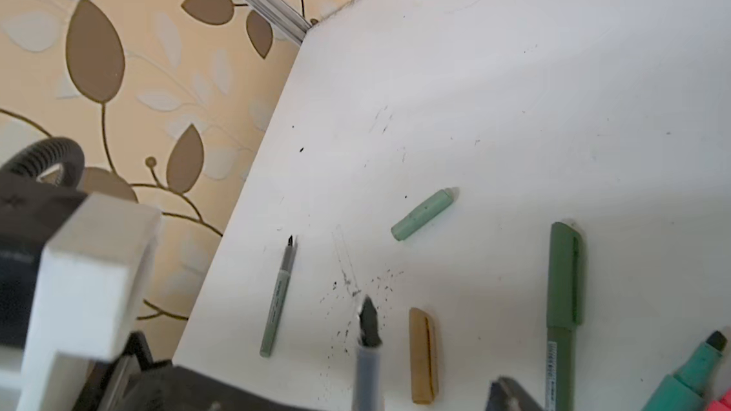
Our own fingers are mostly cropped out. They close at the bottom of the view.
<question>Test item: indicate whether the grey-green pen at (279,300) is located left or right of the gripper.</question>
<answer>From what I can see, left.</answer>
<question>After going 68 cm forward, am I still short of the grey-green pen at (279,300)?</question>
<answer>No</answer>
